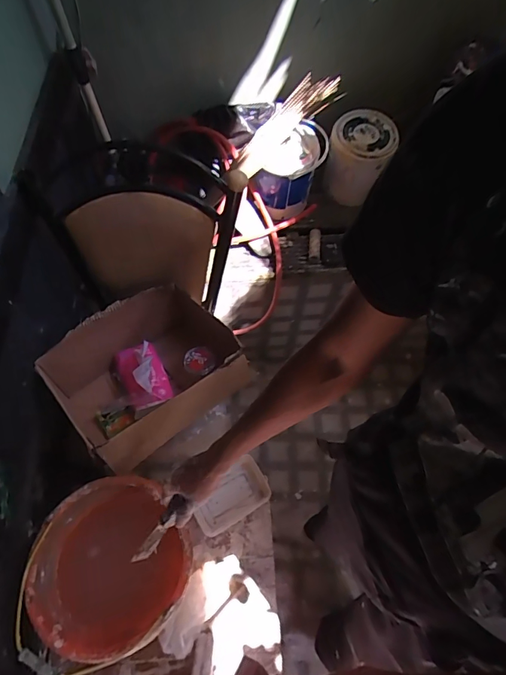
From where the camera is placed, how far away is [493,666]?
15.08 inches

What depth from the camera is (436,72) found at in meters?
1.20

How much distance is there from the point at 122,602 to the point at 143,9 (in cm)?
105.5

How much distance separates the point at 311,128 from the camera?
42.14 inches

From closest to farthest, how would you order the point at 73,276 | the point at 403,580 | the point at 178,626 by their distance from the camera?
the point at 403,580, the point at 178,626, the point at 73,276

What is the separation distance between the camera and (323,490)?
4.543ft

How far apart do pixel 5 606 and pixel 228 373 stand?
0.58 m

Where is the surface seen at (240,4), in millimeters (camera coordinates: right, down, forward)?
(-25, -640, 800)

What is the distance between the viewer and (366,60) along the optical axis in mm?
1060

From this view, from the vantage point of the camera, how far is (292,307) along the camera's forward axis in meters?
1.29

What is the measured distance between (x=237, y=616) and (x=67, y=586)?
0.34 m

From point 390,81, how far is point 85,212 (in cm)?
92.3

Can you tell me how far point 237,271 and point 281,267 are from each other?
12.3cm

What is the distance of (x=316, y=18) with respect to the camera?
94.7 cm

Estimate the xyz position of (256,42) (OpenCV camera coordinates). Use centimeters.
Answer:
(0.8, -67.6, 95.3)

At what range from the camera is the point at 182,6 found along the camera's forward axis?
2.333ft

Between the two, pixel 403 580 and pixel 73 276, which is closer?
pixel 403 580

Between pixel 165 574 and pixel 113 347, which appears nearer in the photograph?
pixel 165 574

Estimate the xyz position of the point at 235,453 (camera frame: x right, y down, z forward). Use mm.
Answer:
(-24, 161, 577)

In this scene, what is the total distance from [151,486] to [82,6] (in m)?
0.83

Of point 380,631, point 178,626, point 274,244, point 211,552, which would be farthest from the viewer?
point 274,244

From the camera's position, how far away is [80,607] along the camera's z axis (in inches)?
29.69

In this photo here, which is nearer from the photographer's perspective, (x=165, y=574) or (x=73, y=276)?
(x=165, y=574)
